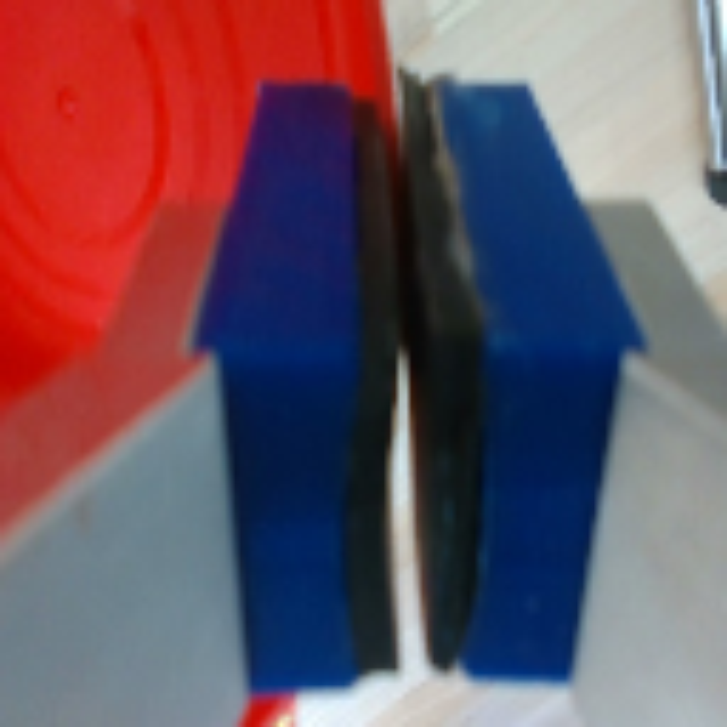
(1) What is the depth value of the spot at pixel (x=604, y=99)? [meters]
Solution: 0.395
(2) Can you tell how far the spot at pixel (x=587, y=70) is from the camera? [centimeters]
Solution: 38.8
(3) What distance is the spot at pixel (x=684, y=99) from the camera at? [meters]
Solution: 0.403
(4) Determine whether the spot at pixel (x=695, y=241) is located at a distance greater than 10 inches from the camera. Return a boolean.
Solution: True
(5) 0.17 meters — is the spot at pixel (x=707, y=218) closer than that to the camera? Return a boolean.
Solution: False
